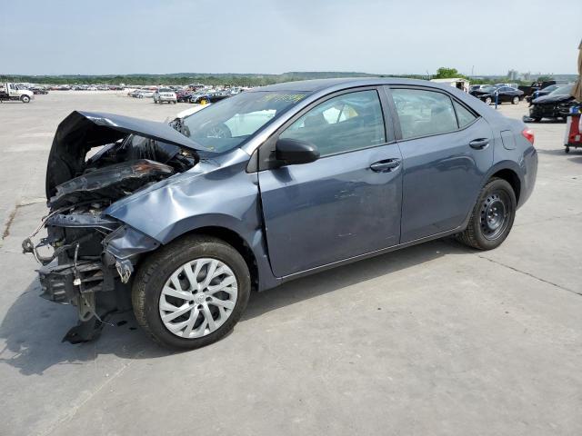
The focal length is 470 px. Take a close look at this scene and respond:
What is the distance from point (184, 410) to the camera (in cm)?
253

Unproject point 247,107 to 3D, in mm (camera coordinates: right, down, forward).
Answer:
(-351, -898, 3787)

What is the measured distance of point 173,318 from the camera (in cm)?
295

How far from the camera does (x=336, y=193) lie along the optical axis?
3340 millimetres

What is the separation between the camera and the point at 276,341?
10.3 ft

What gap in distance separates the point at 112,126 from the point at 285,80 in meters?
2.39

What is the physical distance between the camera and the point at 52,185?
362 cm

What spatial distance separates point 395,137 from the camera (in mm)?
3676

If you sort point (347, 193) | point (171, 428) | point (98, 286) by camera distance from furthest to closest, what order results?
point (347, 193), point (98, 286), point (171, 428)

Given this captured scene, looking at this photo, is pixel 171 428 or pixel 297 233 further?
pixel 297 233

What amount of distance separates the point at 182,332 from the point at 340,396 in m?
1.09

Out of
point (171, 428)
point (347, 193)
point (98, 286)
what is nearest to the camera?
point (171, 428)

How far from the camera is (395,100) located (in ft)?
12.4

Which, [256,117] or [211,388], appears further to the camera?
[256,117]

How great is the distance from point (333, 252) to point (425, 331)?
0.84 m

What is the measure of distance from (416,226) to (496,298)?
0.83 m

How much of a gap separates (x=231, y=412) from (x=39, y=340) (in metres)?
1.68

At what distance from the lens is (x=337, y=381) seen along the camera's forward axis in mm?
2705

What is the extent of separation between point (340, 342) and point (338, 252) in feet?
2.30

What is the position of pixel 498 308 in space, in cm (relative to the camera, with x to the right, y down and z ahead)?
(156, 68, 349)

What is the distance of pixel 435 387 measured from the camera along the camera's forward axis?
2623 mm

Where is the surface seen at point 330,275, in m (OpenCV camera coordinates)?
(0.35, 0.52, 4.16)

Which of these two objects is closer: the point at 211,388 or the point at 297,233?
the point at 211,388
